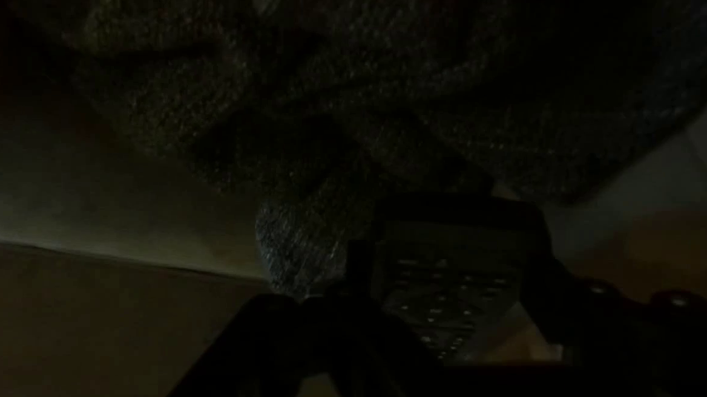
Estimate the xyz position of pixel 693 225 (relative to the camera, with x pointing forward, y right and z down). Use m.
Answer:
(0.141, 0.110, 0.009)

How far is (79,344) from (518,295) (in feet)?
1.127

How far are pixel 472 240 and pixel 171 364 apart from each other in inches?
12.30

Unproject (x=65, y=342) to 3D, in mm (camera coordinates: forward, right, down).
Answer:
(346, -222, 112)

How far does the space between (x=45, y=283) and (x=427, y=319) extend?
335 millimetres

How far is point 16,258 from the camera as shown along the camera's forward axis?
14.15 inches

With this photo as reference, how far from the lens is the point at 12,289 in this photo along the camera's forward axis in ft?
1.149

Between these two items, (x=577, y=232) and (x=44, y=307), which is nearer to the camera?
(x=577, y=232)

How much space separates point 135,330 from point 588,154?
1.158ft

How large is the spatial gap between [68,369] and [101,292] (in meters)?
0.061

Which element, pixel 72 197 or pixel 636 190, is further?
pixel 72 197

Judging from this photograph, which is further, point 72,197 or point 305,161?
point 72,197

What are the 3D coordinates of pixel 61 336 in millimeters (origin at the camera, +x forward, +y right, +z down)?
(347, -226, 108)

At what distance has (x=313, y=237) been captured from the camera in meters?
0.251

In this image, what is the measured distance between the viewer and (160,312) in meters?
0.371

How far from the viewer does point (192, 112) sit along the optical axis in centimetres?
17.3

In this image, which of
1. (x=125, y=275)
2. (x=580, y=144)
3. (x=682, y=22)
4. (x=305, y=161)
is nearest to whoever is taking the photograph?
(x=682, y=22)

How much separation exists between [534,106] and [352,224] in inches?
4.61

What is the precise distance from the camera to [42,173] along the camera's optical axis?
30.7 cm

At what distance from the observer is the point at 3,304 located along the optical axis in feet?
1.132

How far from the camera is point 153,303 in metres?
0.372

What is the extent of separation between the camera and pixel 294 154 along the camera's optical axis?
0.227m

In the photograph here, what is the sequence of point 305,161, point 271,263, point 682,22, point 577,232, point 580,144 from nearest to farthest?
point 682,22 → point 580,144 → point 577,232 → point 305,161 → point 271,263
